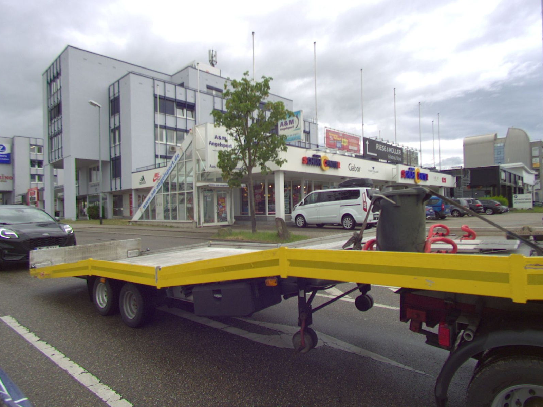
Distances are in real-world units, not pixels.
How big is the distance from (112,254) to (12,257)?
2485mm

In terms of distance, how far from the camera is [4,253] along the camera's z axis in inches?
287

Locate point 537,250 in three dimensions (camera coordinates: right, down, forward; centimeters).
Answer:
(161, 28, 210)

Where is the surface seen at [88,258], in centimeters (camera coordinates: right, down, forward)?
(-359, 106, 653)

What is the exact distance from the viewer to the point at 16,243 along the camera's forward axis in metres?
7.44

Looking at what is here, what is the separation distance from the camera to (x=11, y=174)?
69.8 m

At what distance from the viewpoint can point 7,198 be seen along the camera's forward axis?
73252mm

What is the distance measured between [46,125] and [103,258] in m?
39.9

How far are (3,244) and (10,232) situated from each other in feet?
0.95

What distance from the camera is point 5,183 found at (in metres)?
69.1

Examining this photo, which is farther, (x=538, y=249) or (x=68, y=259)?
(x=68, y=259)

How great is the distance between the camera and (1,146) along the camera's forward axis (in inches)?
2693

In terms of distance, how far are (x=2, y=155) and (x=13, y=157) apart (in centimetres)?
235

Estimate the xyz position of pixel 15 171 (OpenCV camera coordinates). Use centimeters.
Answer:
(-5275, -647, 6821)

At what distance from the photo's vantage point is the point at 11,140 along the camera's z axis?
70043 millimetres

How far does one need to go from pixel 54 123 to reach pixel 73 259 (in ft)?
121

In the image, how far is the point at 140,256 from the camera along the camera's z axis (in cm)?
743

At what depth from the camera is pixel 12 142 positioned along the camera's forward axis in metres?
70.1

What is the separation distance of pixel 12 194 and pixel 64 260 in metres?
82.1
